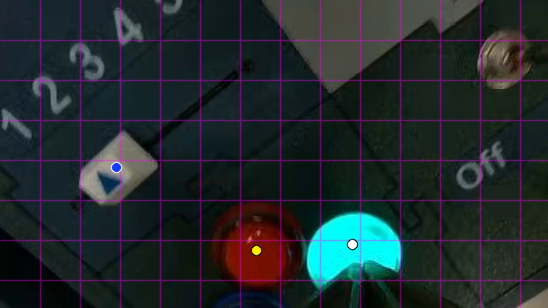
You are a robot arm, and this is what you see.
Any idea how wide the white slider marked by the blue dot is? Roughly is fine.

14 mm

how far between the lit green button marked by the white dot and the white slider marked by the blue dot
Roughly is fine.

76 mm

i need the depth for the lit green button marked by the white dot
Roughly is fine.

147 mm

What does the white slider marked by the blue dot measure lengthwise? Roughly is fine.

20 mm

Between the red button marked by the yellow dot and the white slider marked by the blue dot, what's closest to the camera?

the white slider

